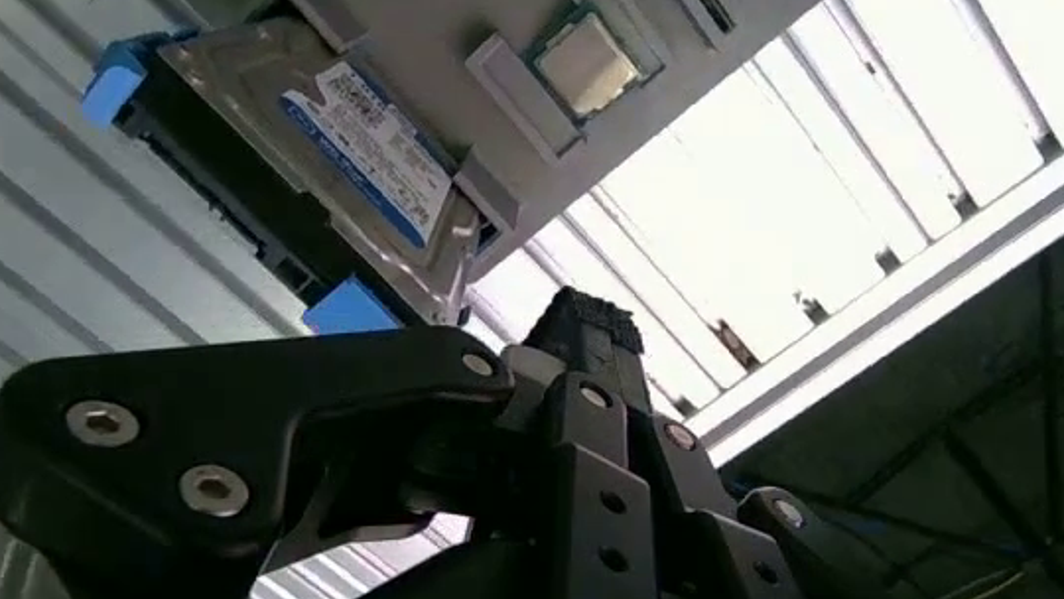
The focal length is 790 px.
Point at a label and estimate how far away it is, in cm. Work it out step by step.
Position in the image: (353, 123)
Opposite edges: (321, 92), (439, 211)
Size in pixels = sqrt((439 - 321)**2 + (211 - 92)**2) = 168 px
Actual size ~ 5.4 cm
Distance from the camera = focal length * actual size / size in pixels = 790 * 5.4 / 168 = 25.4 cm
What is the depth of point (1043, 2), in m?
0.312
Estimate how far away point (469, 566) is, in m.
0.084
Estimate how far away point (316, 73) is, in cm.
25.7
